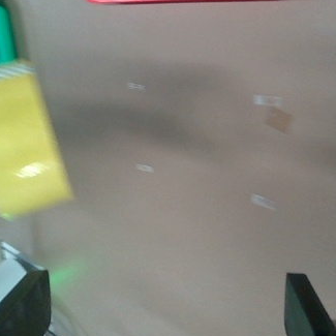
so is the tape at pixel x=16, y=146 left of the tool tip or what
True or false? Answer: True
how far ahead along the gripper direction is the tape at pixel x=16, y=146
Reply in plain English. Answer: Only counting the approach direction, the tape at pixel x=16, y=146 is forward of the fingertip plane by 149 mm.
